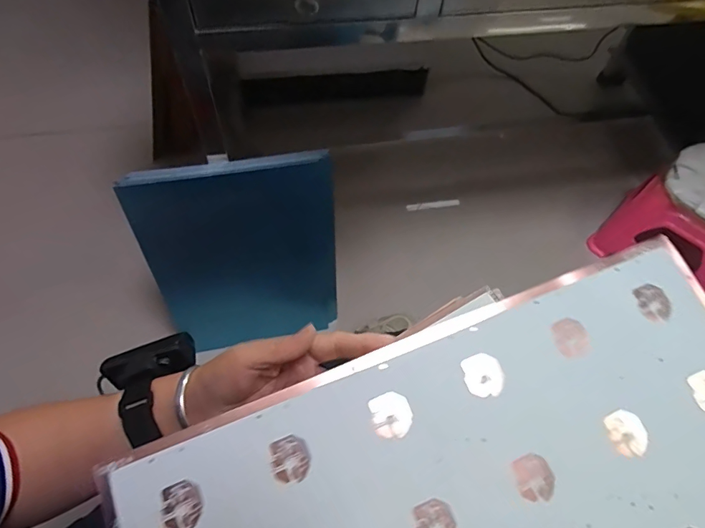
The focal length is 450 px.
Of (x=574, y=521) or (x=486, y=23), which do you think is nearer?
(x=574, y=521)

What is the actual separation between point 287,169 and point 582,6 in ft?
1.47

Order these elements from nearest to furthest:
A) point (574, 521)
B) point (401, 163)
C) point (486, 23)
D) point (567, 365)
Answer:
point (574, 521), point (567, 365), point (486, 23), point (401, 163)

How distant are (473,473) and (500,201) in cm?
99.7

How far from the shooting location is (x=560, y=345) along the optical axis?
318 millimetres

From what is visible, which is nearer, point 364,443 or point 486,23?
point 364,443

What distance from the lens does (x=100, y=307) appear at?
4.419 ft

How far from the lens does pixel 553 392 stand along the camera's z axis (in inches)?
12.10

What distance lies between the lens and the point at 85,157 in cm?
125.0

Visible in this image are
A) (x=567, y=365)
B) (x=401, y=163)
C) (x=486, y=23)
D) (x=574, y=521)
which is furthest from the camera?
(x=401, y=163)

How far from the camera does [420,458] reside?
288 millimetres

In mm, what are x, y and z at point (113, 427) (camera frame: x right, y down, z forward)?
(-181, 124, 344)

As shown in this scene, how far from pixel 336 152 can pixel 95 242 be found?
72.0 cm

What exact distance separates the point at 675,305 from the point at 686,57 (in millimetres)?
1128

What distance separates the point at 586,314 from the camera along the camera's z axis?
0.32 meters

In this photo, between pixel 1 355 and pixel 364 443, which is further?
pixel 1 355

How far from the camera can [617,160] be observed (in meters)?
1.21

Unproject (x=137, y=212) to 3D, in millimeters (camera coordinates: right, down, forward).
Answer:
(-320, -77, 674)

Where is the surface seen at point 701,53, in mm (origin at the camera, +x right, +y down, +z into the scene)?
(828, -500, 1074)

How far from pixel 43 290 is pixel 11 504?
1.13 m

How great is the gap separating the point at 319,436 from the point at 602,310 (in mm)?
218

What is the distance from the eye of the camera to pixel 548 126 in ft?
4.11

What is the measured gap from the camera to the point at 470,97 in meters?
1.45
